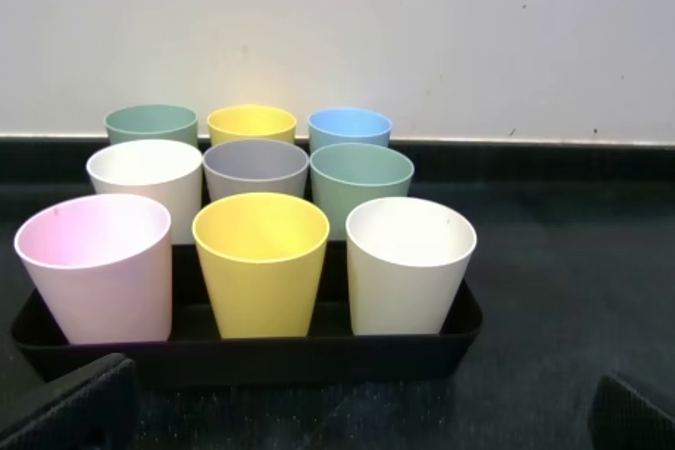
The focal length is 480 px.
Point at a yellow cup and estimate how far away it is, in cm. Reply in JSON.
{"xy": [259, 230], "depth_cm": 30.3}
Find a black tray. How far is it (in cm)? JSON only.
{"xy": [197, 361], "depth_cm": 26.1}
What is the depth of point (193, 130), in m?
0.38
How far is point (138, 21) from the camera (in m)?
0.40
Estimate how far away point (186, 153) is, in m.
0.35
